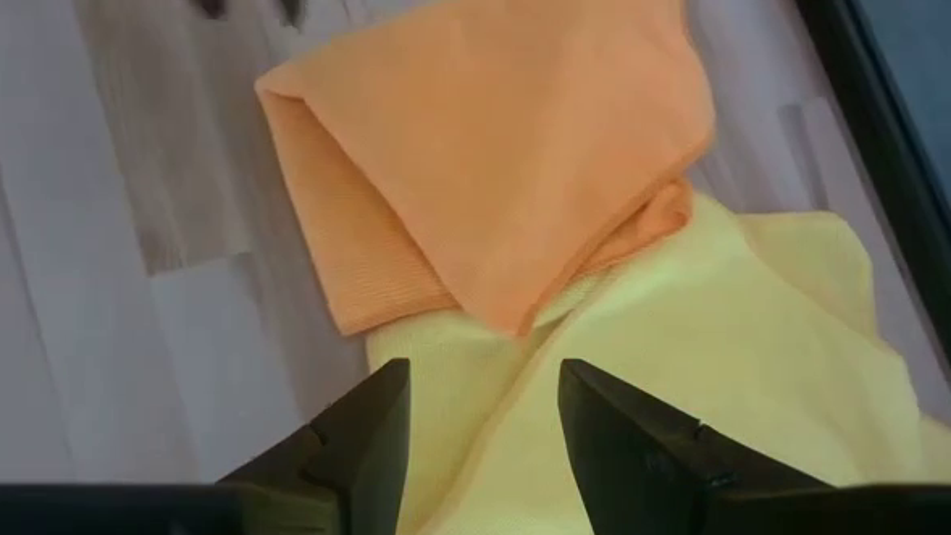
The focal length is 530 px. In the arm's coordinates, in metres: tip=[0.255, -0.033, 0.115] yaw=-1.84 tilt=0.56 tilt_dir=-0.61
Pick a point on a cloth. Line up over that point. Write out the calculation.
Cloth: pixel (727, 322)
Where the gripper would land: (403, 376)
Offset right in the image: about 0.166 m
Offset up in the image: about 0.028 m
Image right, in the arm's axes = (cos(yaw), sin(yaw)) = (cos(-1.84), sin(-1.84)) = (-0.266, -0.964)
Image up, in the arm's axes = (-sin(yaw), cos(yaw)) = (0.964, -0.266)
Move = offset right * image right + offset up * image up = 0.166 * (-0.266, -0.964) + 0.028 * (0.964, -0.266) = (-0.017, -0.167) m
New position = tip + move = (0.255, -0.033) + (-0.017, -0.167) = (0.238, -0.200) m
Distance to move = sqrt((-0.017)^2 + (-0.167)^2) = 0.168 m
Lined up before the move (within 0.02 m)? 0.168 >= 0.02, so no
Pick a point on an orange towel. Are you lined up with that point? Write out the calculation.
Orange towel: pixel (493, 125)
Where the gripper would land: (403, 376)
Offset right in the image: about 0.044 m
Offset up in the image: about 0.124 m
Image right, in the arm's axes = (cos(yaw), sin(yaw)) = (cos(-1.84), sin(-1.84)) = (-0.266, -0.964)
Image up, in the arm's axes = (-sin(yaw), cos(yaw)) = (0.964, -0.266)
Move = offset right * image right + offset up * image up = 0.044 * (-0.266, -0.964) + 0.124 * (0.964, -0.266) = (0.108, -0.075) m
New position = tip + move = (0.255, -0.033) + (0.108, -0.075) = (0.363, -0.108) m
Distance to move = sqrt(0.108^2 + (-0.075)^2) = 0.131 m
Lined up (within 0.02 m)? 0.131 >= 0.02, so no
